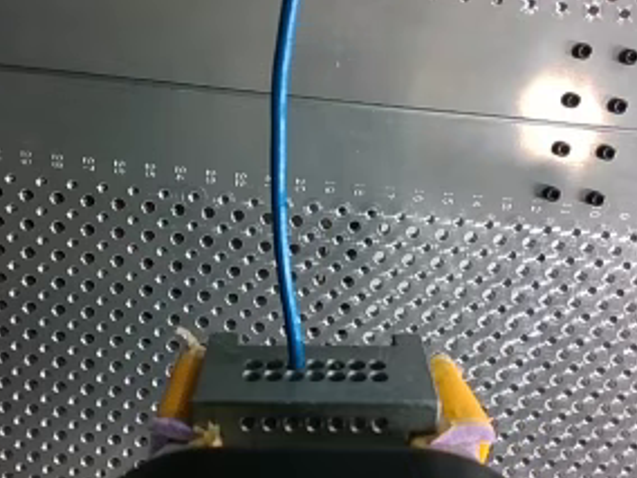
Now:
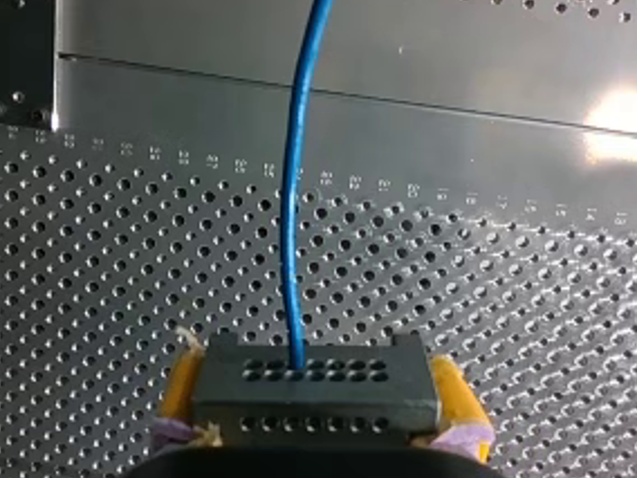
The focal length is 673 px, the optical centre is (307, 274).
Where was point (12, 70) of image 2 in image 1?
out of view
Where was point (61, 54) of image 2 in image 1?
out of view
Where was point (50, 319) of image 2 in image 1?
out of view
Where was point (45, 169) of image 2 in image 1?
out of view
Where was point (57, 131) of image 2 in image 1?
out of view
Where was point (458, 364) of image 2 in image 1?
hidden
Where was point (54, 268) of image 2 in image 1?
out of view
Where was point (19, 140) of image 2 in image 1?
out of view
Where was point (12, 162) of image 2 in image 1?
out of view
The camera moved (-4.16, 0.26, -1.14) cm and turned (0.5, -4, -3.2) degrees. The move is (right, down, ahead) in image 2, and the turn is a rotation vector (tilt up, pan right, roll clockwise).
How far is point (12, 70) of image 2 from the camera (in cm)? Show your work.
Match in image 1: out of view, so can't triangulate
Depth ≈ 45.2 cm
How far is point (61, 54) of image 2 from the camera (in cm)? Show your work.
Match in image 1: out of view, so can't triangulate
Depth ≈ 45.5 cm
